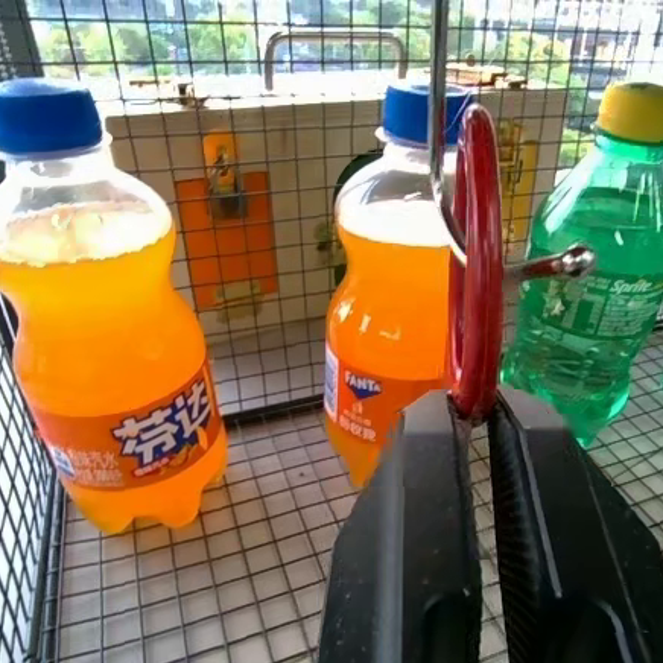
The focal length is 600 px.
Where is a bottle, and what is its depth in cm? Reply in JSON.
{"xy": [70, 236], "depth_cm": 18.4}
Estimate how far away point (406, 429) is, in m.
0.080
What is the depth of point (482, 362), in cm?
8.8
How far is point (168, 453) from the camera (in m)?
0.228
